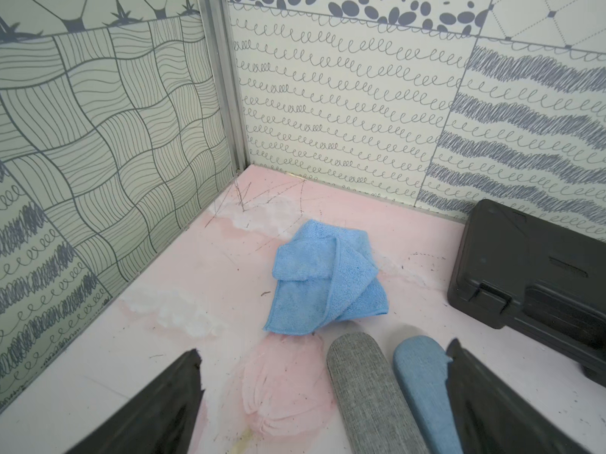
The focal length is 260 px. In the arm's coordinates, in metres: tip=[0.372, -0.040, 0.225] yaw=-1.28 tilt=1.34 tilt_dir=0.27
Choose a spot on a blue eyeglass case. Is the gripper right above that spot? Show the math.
Blue eyeglass case: pixel (419, 377)
Going straight down, the gripper lands: below the image
Gap right in the image ≈ 0.109 m
Gap up in the image ≈ 0.062 m
Image right, in the arm's axes = (cos(yaw), sin(yaw)) = (cos(-1.28), sin(-1.28)) = (0.287, -0.958)
Image up, in the arm's axes = (-sin(yaw), cos(yaw)) = (0.958, 0.287)
Move = gap right × image right + gap up × image up = 0.109 × (0.287, -0.958) + 0.062 × (0.958, 0.287) = (0.091, -0.087) m
Target = tip + move = (0.372, -0.040) + (0.091, -0.087) = (0.463, -0.127) m
Distance to move = √(0.091² + (-0.087)²) = 0.126 m
Lined up (within 0.02 m)? 0.126 ≥ 0.02, so no
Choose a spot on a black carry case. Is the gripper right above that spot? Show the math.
Black carry case: pixel (556, 294)
Going straight down, the gripper lands: below the image
Gap right in the image ≈ 0.290 m
Gap up in the image ≈ 0.141 m
Image right, in the arm's axes = (cos(yaw), sin(yaw)) = (cos(-1.28), sin(-1.28)) = (0.287, -0.958)
Image up, in the arm's axes = (-sin(yaw), cos(yaw)) = (0.958, 0.287)
Move = gap right × image right + gap up × image up = 0.290 × (0.287, -0.958) + 0.141 × (0.958, 0.287) = (0.218, -0.237) m
Target = tip + move = (0.372, -0.040) + (0.218, -0.237) = (0.590, -0.277) m
Distance to move = √(0.218² + (-0.237)²) = 0.322 m
Lined up (within 0.02 m)? 0.322 ≥ 0.02, so no
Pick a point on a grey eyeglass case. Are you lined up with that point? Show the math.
Grey eyeglass case: pixel (368, 392)
Going straight down, the gripper lands: below the image
Gap right in the image ≈ 0.055 m
Gap up in the image ≈ 0.048 m
Image right, in the arm's axes = (cos(yaw), sin(yaw)) = (cos(-1.28), sin(-1.28)) = (0.287, -0.958)
Image up, in the arm's axes = (-sin(yaw), cos(yaw)) = (0.958, 0.287)
Move = gap right × image right + gap up × image up = 0.055 × (0.287, -0.958) + 0.048 × (0.958, 0.287) = (0.062, -0.039) m
Target = tip + move = (0.372, -0.040) + (0.062, -0.039) = (0.434, -0.079) m
Distance to move = √(0.062² + (-0.039)²) = 0.073 m
Lined up (within 0.02 m)? 0.073 ≥ 0.02, so no
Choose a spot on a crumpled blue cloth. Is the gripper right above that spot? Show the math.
Crumpled blue cloth: pixel (325, 275)
Going straight down, the gripper lands: below the image
Gap right in the image ≈ 0.012 m
Gap up in the image ≈ 0.179 m
Image right, in the arm's axes = (cos(yaw), sin(yaw)) = (cos(-1.28), sin(-1.28)) = (0.287, -0.958)
Image up, in the arm's axes = (-sin(yaw), cos(yaw)) = (0.958, 0.287)
Move = gap right × image right + gap up × image up = 0.012 × (0.287, -0.958) + 0.179 × (0.958, 0.287) = (0.175, 0.040) m
Target = tip + move = (0.372, -0.040) + (0.175, 0.040) = (0.547, 0.000) m
Distance to move = √(0.175² + 0.040²) = 0.180 m
Lined up (within 0.02 m)? 0.180 ≥ 0.02, so no
